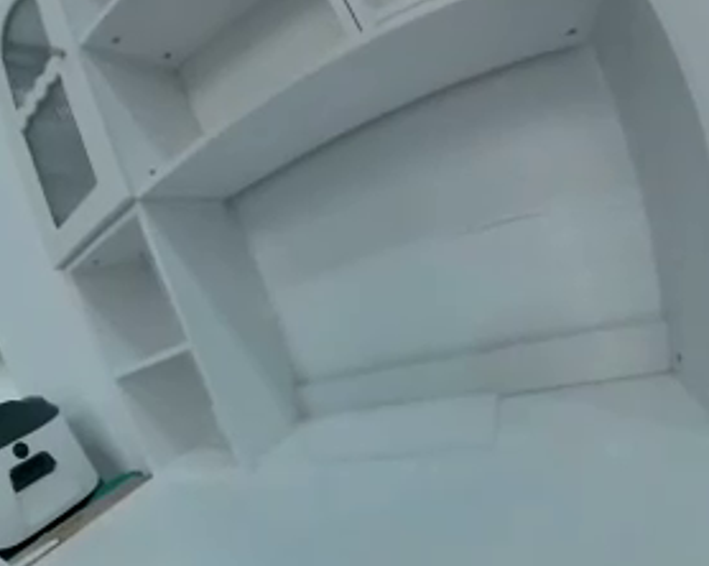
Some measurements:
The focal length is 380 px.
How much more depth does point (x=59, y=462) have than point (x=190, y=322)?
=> about 312 mm
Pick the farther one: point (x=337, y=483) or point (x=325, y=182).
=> point (x=325, y=182)
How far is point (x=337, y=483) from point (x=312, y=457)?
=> about 115 mm
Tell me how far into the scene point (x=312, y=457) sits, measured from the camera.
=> about 589 mm
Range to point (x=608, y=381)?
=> about 586 mm
